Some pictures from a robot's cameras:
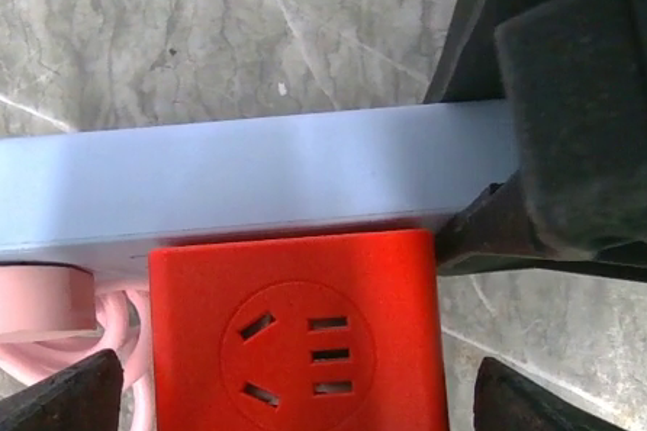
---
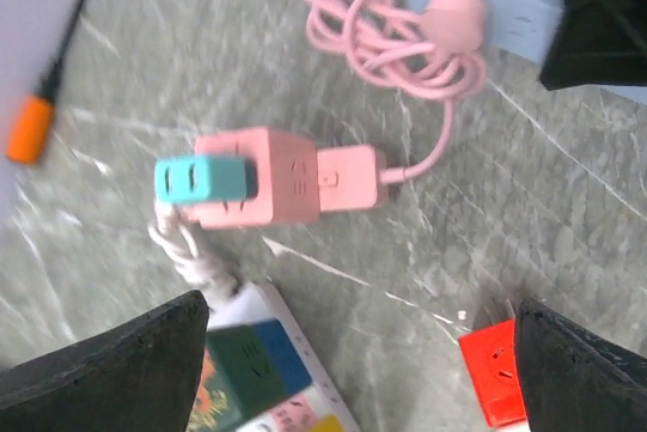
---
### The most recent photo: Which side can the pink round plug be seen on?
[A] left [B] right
[B]

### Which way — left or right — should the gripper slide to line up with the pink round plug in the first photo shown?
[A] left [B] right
[A]

